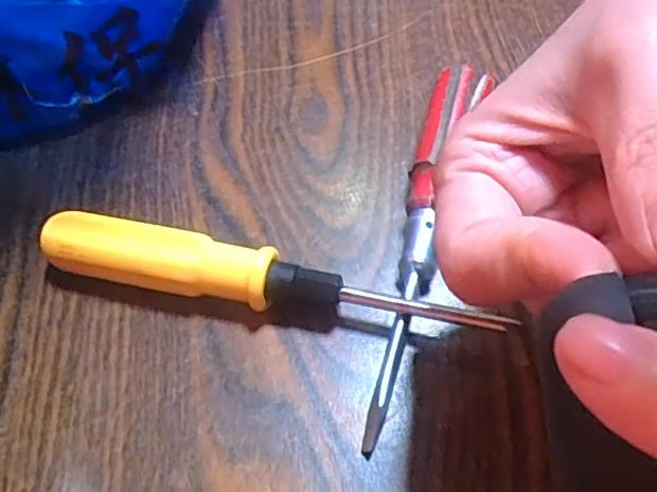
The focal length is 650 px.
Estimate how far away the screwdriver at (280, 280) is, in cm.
21.2
